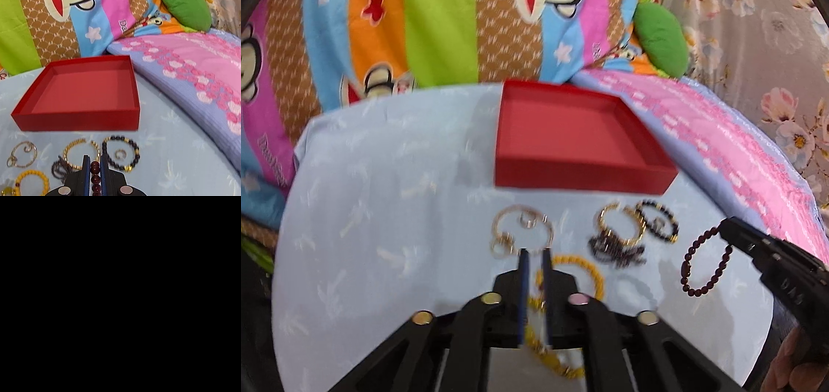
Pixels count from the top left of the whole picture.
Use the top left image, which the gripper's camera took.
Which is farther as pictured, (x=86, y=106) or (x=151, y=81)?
(x=151, y=81)

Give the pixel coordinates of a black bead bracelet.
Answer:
(121, 152)

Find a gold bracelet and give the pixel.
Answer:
[80,152]

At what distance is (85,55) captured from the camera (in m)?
0.527

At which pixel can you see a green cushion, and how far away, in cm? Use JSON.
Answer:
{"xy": [184, 3], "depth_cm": 65.3}

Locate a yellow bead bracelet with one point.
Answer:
[33, 185]

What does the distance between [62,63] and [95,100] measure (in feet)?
0.613

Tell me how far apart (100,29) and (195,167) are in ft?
1.640

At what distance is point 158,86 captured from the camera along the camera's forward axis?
35.9 centimetres

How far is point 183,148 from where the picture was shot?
23.5 cm

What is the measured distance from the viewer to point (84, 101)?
342 millimetres

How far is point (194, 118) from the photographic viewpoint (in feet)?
0.911

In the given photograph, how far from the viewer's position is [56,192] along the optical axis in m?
0.065

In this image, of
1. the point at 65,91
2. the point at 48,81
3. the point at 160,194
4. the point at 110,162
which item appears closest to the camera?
the point at 160,194

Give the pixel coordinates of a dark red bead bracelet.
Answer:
(95,189)

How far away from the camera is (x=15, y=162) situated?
213mm

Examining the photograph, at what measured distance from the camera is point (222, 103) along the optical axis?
0.274m

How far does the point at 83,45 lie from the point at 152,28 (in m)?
0.323

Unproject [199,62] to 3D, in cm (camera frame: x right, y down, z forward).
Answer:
(24.0, -11.4, 42.2)

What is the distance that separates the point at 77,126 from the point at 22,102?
140 millimetres

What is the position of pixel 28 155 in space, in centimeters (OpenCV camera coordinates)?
(-16.2, 9.8, 22.8)

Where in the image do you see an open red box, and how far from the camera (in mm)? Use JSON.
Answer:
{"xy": [84, 94], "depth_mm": 367}

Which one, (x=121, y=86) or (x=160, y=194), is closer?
(x=160, y=194)
